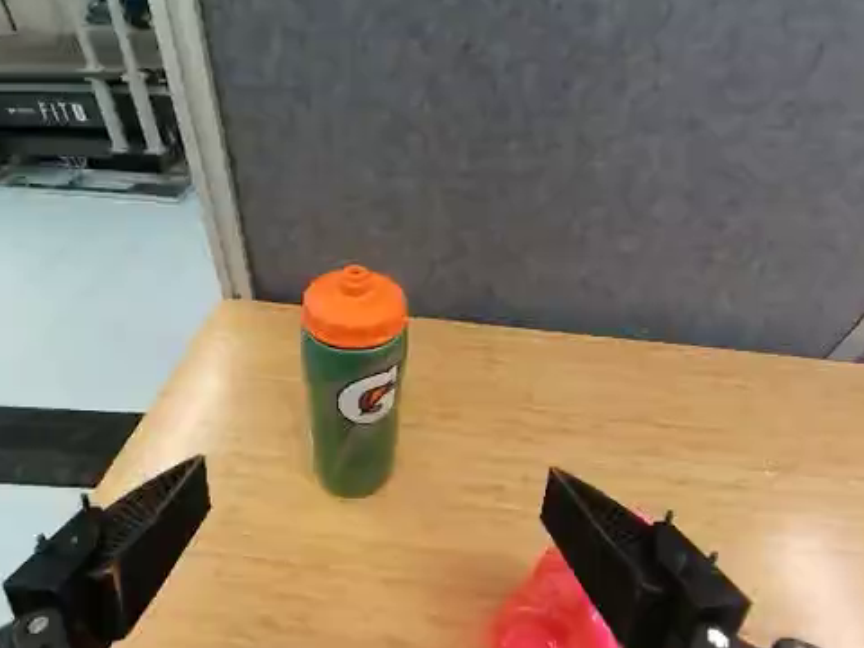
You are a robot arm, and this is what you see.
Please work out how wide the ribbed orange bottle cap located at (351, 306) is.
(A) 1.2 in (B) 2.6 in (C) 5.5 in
B
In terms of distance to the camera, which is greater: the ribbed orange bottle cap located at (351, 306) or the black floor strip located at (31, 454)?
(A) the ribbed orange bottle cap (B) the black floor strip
B
